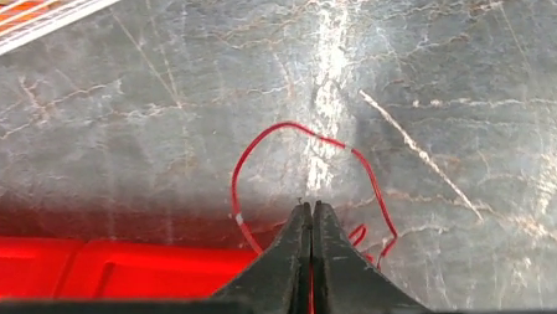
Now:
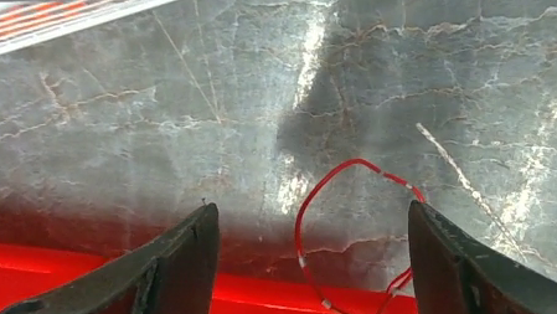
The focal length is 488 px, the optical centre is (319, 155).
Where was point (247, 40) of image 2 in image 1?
[196, 27]
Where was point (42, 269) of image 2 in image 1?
[29, 255]
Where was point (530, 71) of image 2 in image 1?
[457, 29]
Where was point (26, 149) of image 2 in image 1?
[14, 149]
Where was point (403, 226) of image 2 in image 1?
[360, 192]
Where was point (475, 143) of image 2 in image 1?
[416, 104]
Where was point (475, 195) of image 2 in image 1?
[422, 155]
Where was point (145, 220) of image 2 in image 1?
[125, 207]
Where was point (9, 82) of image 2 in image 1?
out of view
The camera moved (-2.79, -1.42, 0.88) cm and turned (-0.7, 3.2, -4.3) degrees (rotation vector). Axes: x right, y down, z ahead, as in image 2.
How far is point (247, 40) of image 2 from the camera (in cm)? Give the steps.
Match in image 1: (196, 27)
Lens distortion: small
With the camera's turn undone = (196, 27) rotated by (0.7, -3.2, 4.3) degrees = (177, 9)
Parallax in x = 177 - 247 = -70 px
Pixels from centre = 177 - 319 = -142 px
Depth = (focal length · move right - pixels from centre · move ahead) / parallax = (488 · (-2.79) - (-142) · 0.88) / (-70) = (-1361.52 - (-124.96)) / (-70) = -1236.56 / (-70) = 17.7 cm
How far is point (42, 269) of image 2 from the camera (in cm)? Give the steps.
Match in image 1: (29, 255)
Lens distortion: small
With the camera's turn undone = (29, 255) rotated by (0.7, -3.2, 4.3) degrees = (-15, 229)
Parallax in x = -15 - 42 = -57 px
Pixels from centre = -15 - 319 = -334 px
Depth = (focal length · move right - pixels from centre · move ahead) / parallax = (488 · (-2.79) - (-334) · 0.88) / (-57) = (-1361.52 - (-293.92)) / (-57) = -1067.6 / (-57) = 18.7 cm
